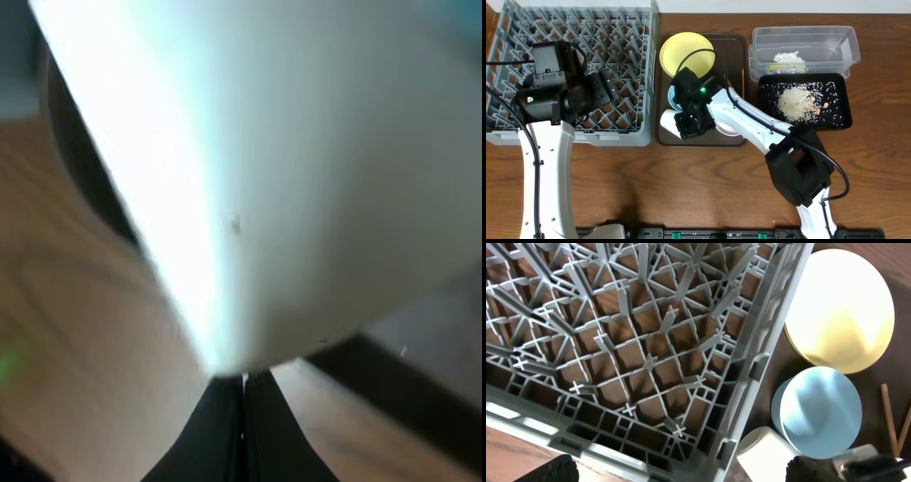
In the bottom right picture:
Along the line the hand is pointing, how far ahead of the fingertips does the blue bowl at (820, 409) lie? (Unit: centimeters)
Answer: 24.3 cm
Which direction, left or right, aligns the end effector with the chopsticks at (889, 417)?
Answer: right
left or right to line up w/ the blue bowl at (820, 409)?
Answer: right
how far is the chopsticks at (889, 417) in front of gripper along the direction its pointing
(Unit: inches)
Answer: 9.9 in
